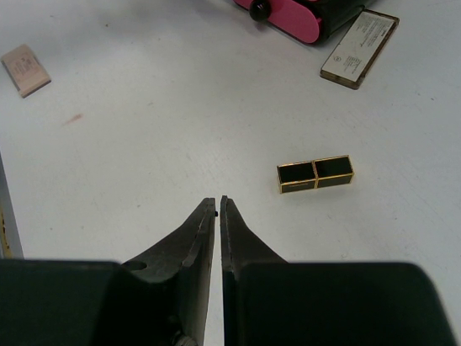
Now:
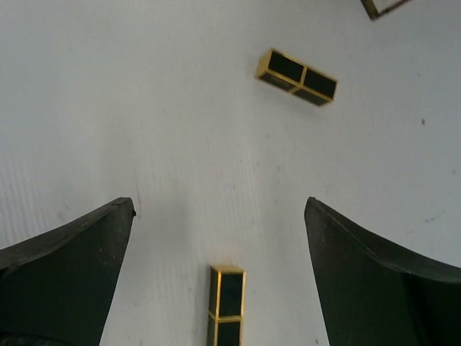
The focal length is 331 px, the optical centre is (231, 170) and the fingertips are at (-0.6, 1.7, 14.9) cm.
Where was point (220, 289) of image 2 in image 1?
out of view
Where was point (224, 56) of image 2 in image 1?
[248, 192]
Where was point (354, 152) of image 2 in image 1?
[412, 202]
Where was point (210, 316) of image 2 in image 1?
out of view
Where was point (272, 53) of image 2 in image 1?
[280, 169]
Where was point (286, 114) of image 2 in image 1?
[323, 205]
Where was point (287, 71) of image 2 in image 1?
[299, 175]
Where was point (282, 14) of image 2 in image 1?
[277, 135]
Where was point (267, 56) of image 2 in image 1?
[278, 173]
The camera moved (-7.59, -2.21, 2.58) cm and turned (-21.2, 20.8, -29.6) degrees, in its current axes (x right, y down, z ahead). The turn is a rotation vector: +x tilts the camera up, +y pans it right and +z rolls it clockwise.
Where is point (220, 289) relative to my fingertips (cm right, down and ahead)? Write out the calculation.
Same point in image 1: out of view, so can't triangulate
Depth by eye ≈ 25.3 cm
Right of the camera = (x − centre x) × depth / focal length = (220 − 231) × 25.3 / 331 = -0.8 cm
Down from the camera = (y − centre y) × depth / focal length = (289 − 170) × 25.3 / 331 = 9.1 cm
Offset = (right, down, depth) − fingertips = (-0.8, 9.1, 25.3) − (-0.6, 1.7, 14.9) = (-0.2, 7.4, 10.4) cm
If I closed now, would that point be between the fingertips? no
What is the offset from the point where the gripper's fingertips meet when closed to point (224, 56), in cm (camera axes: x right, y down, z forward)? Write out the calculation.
Same point in image 1: (248, 192)
Lens distortion: small
With the camera's turn undone = (248, 192) rotated by (21.2, -20.8, 29.6) degrees = (146, 42)
Disparity in x = 146 − 224 = -78 px
Pixels from centre = 146 − 231 = -85 px
Depth = (focal length × move right − pixels from centre × move ahead) / disparity = (331 × (-7.59) − (-85) × 2.58) / (-78) = (-2512.29 − (-219.3)) / (-78) = -2292.99 / (-78) = 29.4 cm
Right of the camera = (x − centre x) × depth / focal length = (224 − 231) × 29.4 / 331 = -0.6 cm
Down from the camera = (y − centre y) × depth / focal length = (56 − 170) × 29.4 / 331 = -10.1 cm
Offset = (right, down, depth) − fingertips = (-0.6, -10.1, 29.4) − (-0.6, 1.7, 14.9) = (0.0, -11.8, 14.5) cm
If I closed now, would that point be between the fingertips? no
